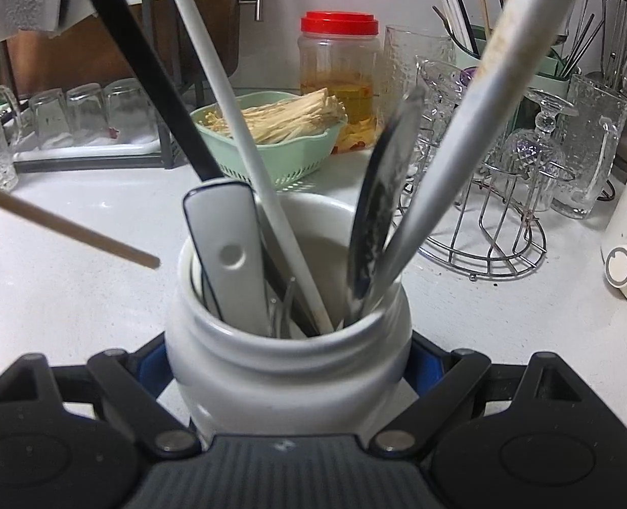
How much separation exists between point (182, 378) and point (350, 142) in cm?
39.2

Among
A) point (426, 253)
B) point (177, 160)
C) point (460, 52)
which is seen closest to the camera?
point (426, 253)

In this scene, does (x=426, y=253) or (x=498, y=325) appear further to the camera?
(x=426, y=253)

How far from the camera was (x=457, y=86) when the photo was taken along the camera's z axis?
0.285m

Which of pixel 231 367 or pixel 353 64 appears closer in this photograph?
pixel 231 367

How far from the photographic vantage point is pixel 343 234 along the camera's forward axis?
121 millimetres

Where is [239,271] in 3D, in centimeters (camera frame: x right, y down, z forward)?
(-1.7, 0.4, 8.6)

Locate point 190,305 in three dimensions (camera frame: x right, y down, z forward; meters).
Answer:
(-0.029, 0.012, 0.084)

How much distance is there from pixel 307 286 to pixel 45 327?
232mm

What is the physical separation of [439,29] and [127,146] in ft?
1.404

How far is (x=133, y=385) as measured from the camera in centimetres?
6.9

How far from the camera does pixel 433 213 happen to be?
0.062 metres

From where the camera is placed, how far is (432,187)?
0.187ft

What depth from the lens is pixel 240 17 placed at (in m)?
0.413

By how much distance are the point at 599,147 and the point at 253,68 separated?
1.469 ft

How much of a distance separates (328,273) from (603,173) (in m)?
0.344

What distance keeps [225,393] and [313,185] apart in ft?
1.030

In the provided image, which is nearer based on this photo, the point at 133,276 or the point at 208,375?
the point at 208,375

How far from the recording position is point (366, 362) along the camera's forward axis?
89 mm

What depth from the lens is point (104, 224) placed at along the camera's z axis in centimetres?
31.3

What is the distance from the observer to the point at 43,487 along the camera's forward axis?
3.6 centimetres

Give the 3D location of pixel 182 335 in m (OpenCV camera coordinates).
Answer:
(-0.033, 0.021, 0.090)

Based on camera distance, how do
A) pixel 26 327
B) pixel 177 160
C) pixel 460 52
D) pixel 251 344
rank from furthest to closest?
1. pixel 177 160
2. pixel 460 52
3. pixel 26 327
4. pixel 251 344
